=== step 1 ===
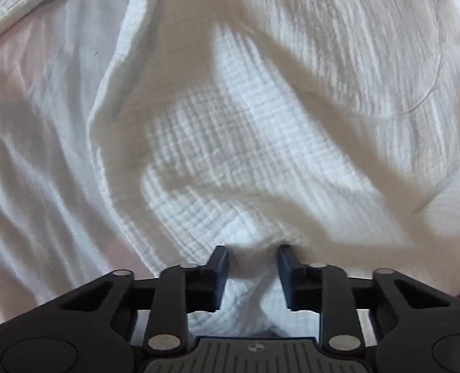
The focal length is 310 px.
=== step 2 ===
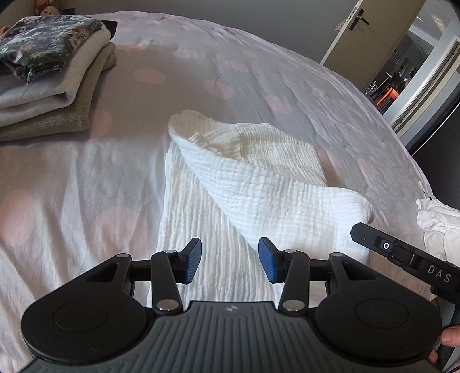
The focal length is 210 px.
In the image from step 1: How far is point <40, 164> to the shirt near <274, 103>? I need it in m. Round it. Roughly 0.15 meters.
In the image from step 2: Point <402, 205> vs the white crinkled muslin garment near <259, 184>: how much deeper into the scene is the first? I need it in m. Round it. Roughly 0.24 meters.
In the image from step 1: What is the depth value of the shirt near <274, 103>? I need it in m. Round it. Roughly 0.18 meters.
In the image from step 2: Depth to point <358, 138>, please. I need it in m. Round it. Roughly 0.55 meters.
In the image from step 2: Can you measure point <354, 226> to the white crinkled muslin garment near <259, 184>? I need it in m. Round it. Roughly 0.10 meters.
